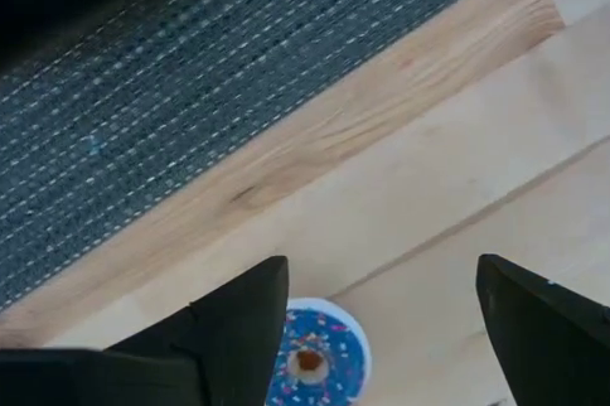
Operator: Find the distance between the blue sprinkled donut and the camera. Round it.
Robot: 0.16 m
Operator: left or right to line up w/ the blue sprinkled donut?
Robot: left
Operator: In the camera's picture, would you move the gripper up or down to point at the blue sprinkled donut?
Robot: down
